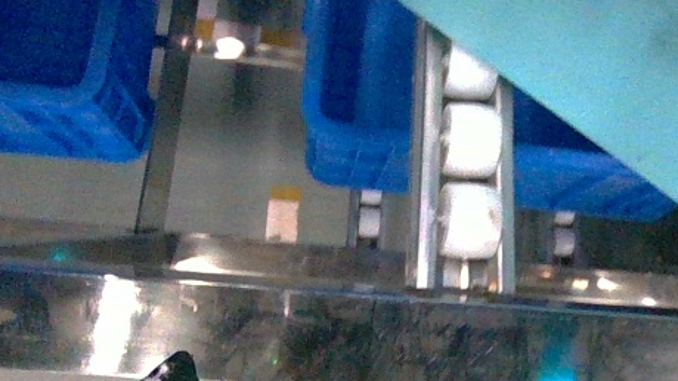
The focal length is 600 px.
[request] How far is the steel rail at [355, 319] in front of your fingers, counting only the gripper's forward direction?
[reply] 4.0 in
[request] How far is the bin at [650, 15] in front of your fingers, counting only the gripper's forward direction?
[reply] 4.1 in
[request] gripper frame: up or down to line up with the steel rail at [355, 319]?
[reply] down
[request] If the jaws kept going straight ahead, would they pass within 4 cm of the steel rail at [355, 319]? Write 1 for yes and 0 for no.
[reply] 0
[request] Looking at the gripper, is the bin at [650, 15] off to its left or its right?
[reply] right
